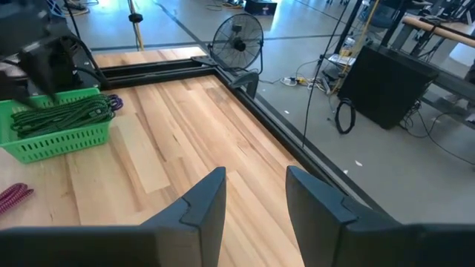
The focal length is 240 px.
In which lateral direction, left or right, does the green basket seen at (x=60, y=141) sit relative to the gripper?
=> Left
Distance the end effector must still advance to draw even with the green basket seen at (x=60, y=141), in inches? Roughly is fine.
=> 10 in
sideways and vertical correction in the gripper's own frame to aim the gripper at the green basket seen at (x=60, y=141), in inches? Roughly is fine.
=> Left 11 in, down 3 in
